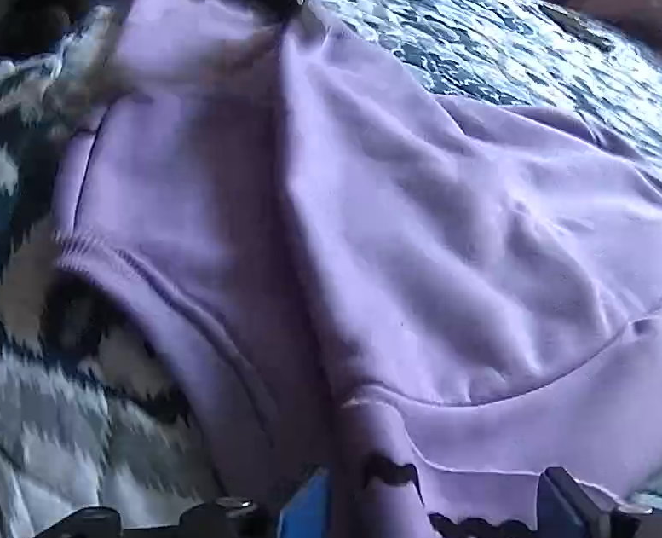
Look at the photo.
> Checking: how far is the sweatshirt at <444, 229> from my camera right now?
Approx. 25.4 centimeters.
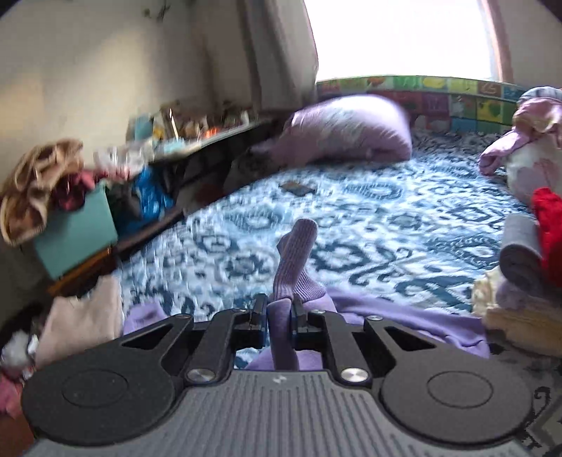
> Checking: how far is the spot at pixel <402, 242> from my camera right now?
Approx. 56.8 centimeters.
